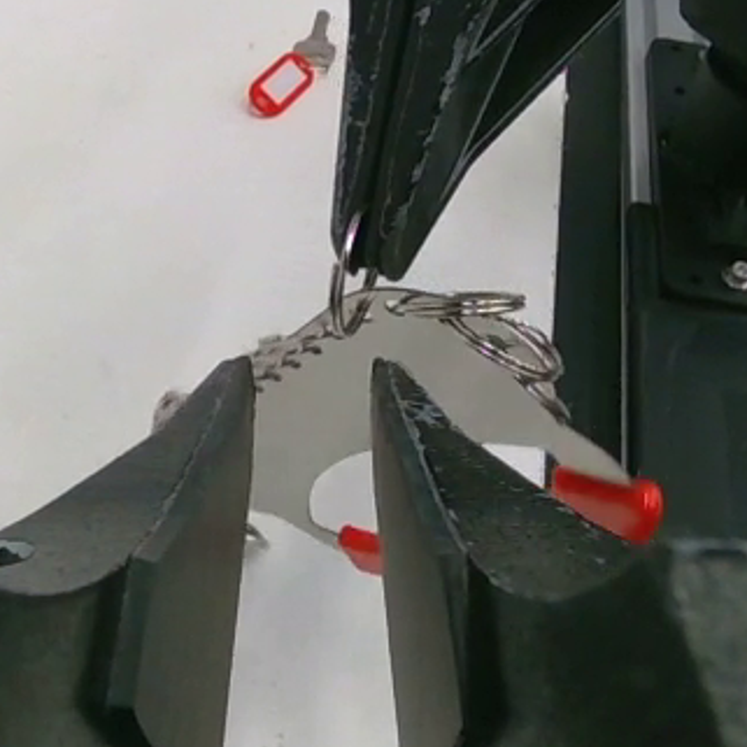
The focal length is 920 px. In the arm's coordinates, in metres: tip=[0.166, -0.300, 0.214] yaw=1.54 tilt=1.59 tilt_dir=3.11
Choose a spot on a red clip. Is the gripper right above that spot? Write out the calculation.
Red clip: at (285, 80)
Going straight down, the gripper lands at: (274, 718)
Error right in the image: about -0.005 m
Error up in the image: about 0.324 m
Image right, in the arm's axes = (cos(yaw), sin(yaw)) = (cos(1.54), sin(1.54)) = (0.031, 1.000)
Image up, in the arm's axes = (-sin(yaw), cos(yaw)) = (-1.000, 0.031)
Move = error right * image right + error up * image up = -0.005 * (0.031, 1.000) + 0.324 * (-1.000, 0.031) = (-0.324, 0.005) m
New position = tip + move = (0.166, -0.300) + (-0.324, 0.005) = (-0.158, -0.295) m
Length of the move = sqrt((-0.324)^2 + 0.005^2) = 0.324 m
Lined up (within 0.02 m)? 0.324 >= 0.02, so no
